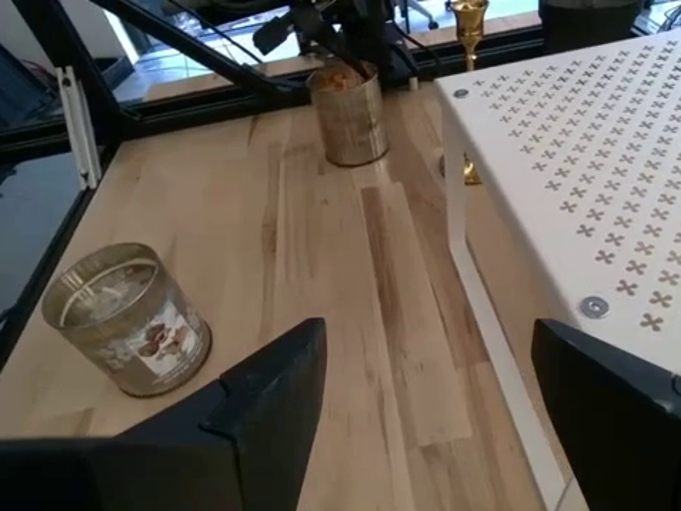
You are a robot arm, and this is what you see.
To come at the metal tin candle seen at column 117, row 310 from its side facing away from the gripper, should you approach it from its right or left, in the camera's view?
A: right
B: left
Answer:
B
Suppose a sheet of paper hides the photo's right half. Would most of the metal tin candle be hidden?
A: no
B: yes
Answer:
A
